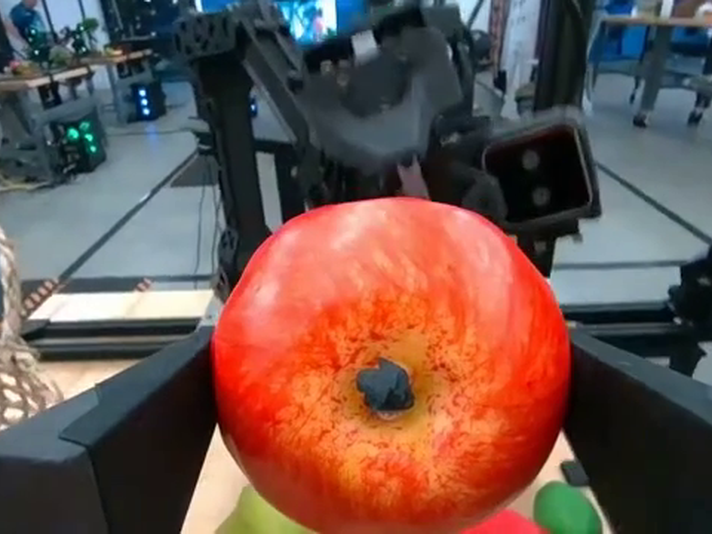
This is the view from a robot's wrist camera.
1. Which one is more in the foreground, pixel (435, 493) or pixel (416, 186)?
The closer one is pixel (435, 493).
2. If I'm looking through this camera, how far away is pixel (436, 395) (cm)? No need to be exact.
Close to 8 centimeters.
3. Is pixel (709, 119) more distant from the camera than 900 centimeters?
no
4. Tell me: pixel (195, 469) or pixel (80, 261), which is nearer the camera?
pixel (195, 469)
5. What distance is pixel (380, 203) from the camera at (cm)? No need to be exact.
It's about 9 centimeters away.
